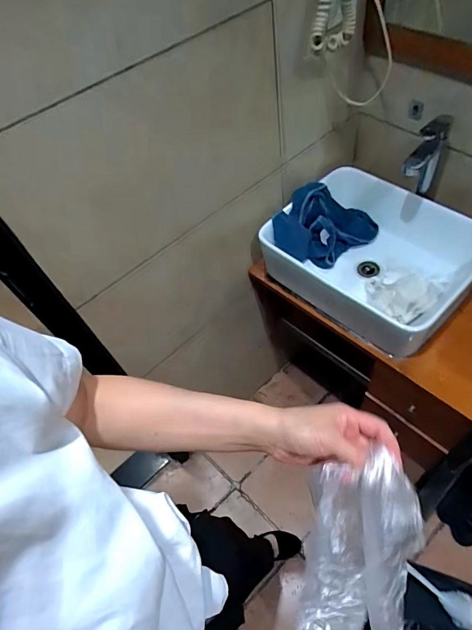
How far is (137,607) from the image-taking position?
0.219 metres

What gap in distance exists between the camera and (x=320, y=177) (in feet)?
3.412

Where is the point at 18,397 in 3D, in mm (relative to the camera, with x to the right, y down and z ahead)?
(-119, 48, 220)

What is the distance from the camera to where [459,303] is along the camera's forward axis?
862 millimetres

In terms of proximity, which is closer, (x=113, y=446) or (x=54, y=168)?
(x=113, y=446)

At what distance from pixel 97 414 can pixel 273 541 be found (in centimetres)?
102.8

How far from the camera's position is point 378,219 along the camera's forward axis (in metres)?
1.010

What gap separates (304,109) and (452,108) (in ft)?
1.028

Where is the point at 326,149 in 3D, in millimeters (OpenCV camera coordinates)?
(230, -400, 1011)

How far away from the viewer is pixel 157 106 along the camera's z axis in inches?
28.33

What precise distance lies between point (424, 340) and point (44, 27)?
841 millimetres

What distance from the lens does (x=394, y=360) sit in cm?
82.6

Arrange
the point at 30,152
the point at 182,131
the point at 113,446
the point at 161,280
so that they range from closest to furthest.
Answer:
the point at 113,446 < the point at 30,152 < the point at 182,131 < the point at 161,280

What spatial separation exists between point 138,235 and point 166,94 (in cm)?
23.3

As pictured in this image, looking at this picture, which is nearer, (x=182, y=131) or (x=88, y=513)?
(x=88, y=513)

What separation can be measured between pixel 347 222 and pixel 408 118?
0.251m

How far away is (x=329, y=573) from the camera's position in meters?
0.325

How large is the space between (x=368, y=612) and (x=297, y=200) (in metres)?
0.862

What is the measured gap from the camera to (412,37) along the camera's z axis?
0.729 metres

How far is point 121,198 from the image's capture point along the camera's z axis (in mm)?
728

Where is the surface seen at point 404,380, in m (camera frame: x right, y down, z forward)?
(0.380, 0.151, 0.817)

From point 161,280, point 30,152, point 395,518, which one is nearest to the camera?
point 395,518

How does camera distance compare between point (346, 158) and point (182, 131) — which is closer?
point (182, 131)
